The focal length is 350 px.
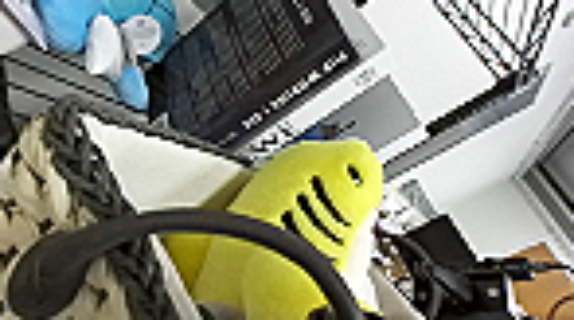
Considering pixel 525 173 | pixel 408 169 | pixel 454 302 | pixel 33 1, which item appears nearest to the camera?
pixel 33 1

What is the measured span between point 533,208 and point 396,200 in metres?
2.369

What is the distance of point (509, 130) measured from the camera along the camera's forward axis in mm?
2322

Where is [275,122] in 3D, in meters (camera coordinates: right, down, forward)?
(-0.012, -0.038, 0.364)

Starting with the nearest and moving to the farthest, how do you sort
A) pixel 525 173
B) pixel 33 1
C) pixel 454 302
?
pixel 33 1 < pixel 454 302 < pixel 525 173

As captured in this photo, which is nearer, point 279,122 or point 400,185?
point 279,122

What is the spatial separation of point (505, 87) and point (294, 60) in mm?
415

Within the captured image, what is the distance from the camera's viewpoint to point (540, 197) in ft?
13.194

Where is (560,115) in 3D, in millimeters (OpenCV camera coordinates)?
(1828, -299, 2423)

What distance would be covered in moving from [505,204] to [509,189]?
0.615 ft

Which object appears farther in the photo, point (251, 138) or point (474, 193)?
point (474, 193)

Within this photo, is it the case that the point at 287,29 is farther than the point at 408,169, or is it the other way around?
the point at 408,169

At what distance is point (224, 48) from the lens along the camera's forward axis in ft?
1.233

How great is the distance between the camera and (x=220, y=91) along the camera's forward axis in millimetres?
364

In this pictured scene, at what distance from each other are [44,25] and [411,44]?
97.0 cm

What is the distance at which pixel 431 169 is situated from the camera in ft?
7.999

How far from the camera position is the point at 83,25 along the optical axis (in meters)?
0.322

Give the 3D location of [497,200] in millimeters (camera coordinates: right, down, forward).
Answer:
(2441, 479, 4136)

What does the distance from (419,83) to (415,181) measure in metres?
1.333

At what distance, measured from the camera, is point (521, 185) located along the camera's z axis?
4086 mm

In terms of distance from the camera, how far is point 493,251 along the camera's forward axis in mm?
4026

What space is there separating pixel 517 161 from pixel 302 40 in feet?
12.577

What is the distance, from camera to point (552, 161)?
3948 mm
